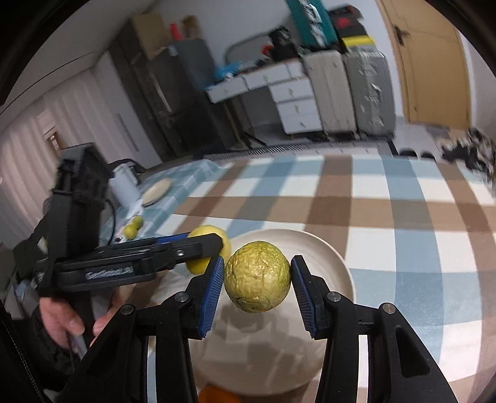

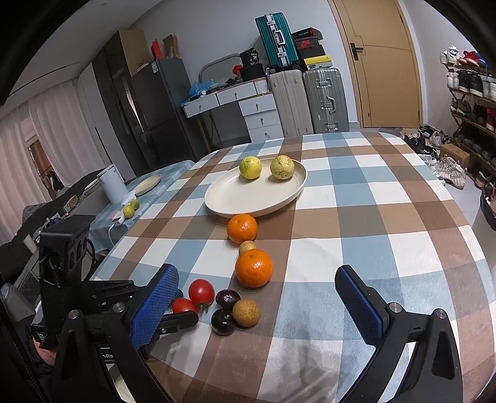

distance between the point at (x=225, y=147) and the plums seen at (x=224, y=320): 2.36 meters.
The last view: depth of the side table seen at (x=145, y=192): 0.85 meters.
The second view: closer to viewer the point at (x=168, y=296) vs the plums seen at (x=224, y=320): The point at (x=168, y=296).
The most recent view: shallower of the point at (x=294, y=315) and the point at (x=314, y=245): The point at (x=294, y=315).
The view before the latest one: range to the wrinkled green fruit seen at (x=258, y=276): 0.10 meters.
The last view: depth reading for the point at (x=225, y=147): 2.28 meters.
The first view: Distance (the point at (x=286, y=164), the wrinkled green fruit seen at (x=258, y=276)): 0.36 meters.
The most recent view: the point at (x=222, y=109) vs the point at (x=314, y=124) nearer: The point at (x=314, y=124).
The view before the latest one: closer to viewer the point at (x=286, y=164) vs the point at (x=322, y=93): The point at (x=286, y=164).
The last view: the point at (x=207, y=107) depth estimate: 1.66 meters.
